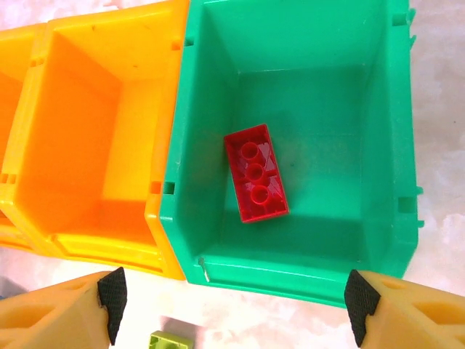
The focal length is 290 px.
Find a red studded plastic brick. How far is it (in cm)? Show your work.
Pixel: (256, 182)
Opposite edges: (244, 130), (266, 218)
Size in the image = sqrt((266 - 244)**2 + (218 - 130)**2) = 91 px
Real size ~ 6.5 cm
Depth = focal length * real size / size in the image = 290 * 6.5 / 91 = 20.7 cm
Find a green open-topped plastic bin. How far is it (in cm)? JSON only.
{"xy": [290, 280], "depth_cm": 16.6}
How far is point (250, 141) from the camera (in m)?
0.212
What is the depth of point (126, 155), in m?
0.261
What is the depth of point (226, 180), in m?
0.224
